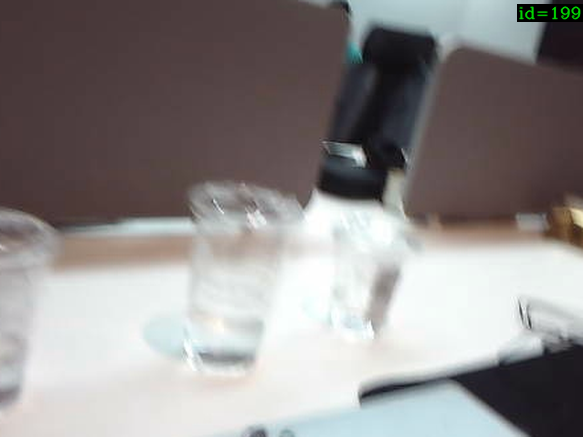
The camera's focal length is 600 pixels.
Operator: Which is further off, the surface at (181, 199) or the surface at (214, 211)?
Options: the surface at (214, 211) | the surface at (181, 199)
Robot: the surface at (181, 199)
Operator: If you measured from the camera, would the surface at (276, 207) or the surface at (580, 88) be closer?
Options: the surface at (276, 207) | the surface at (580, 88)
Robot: the surface at (276, 207)
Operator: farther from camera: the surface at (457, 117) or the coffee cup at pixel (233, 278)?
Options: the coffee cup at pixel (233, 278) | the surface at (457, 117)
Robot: the surface at (457, 117)
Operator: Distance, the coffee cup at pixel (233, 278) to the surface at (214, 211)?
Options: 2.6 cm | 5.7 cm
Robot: 5.7 cm
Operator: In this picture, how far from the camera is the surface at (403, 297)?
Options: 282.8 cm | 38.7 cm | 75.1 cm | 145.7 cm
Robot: 75.1 cm
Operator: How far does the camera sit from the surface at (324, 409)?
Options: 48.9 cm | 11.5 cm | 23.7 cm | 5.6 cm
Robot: 48.9 cm
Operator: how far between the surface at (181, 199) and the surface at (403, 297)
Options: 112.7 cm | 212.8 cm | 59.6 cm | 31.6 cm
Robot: 31.6 cm
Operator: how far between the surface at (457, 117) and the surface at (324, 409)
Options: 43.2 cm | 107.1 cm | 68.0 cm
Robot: 68.0 cm
